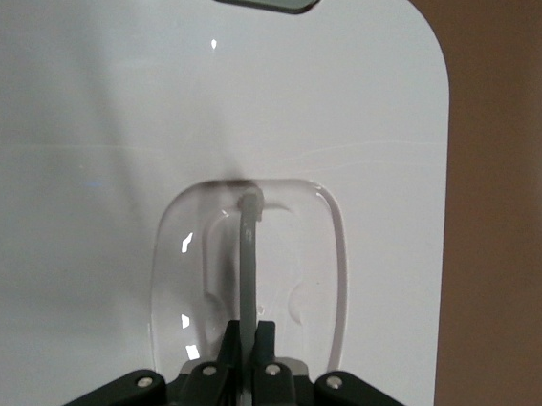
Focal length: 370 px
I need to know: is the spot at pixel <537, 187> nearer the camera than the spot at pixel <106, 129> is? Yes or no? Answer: No.
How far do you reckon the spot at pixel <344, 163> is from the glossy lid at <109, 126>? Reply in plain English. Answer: Between the spot at pixel <344, 163> and the glossy lid at <109, 126>, the distance is 11.4 cm.
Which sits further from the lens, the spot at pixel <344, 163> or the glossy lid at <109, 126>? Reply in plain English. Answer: Between the spot at pixel <344, 163> and the glossy lid at <109, 126>, the one that lies farther from the camera is the spot at pixel <344, 163>.
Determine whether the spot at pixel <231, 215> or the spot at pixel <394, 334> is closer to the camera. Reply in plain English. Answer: In the depth comparison of the spot at pixel <231, 215> and the spot at pixel <394, 334>, the closer one is the spot at pixel <231, 215>.
